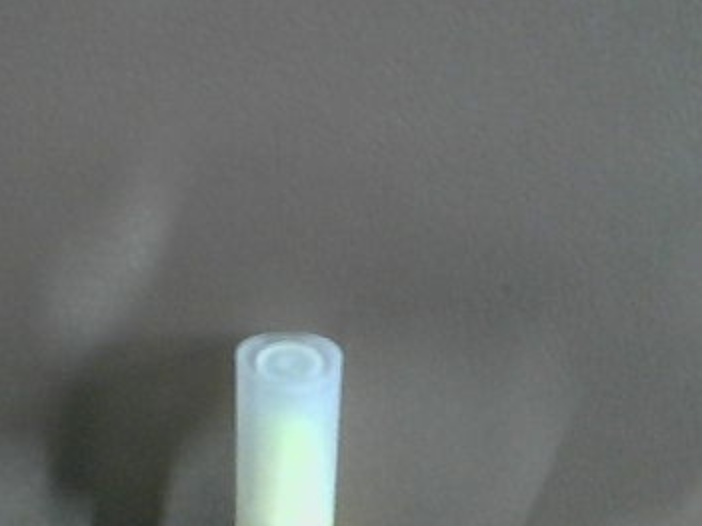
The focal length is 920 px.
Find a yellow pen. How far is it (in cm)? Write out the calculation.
Location: (287, 513)
Edges: (237, 502), (335, 502)
Apparent size = 335 - 237 = 98 px
True size ≈ 1.5 cm
Distance = focal length · true size / apparent size = 920 · 1.5 / 98 = 14.1 cm
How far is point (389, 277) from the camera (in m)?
0.139
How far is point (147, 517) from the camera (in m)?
0.156
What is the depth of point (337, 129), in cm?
13.1
